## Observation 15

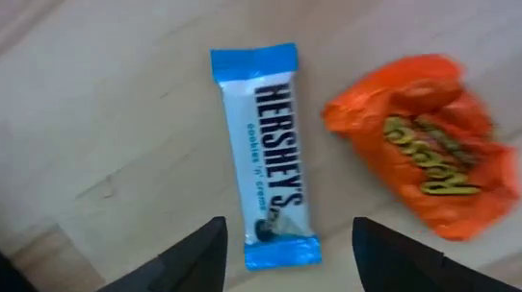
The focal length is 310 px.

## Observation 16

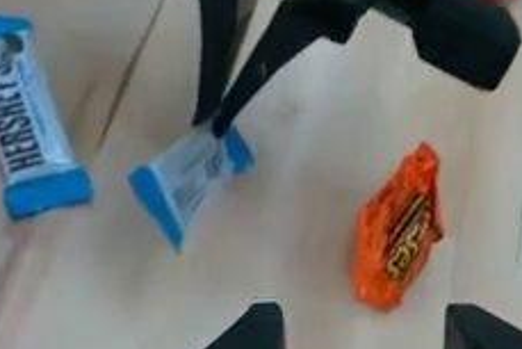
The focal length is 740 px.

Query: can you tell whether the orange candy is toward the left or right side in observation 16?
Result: right
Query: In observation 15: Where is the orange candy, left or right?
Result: right
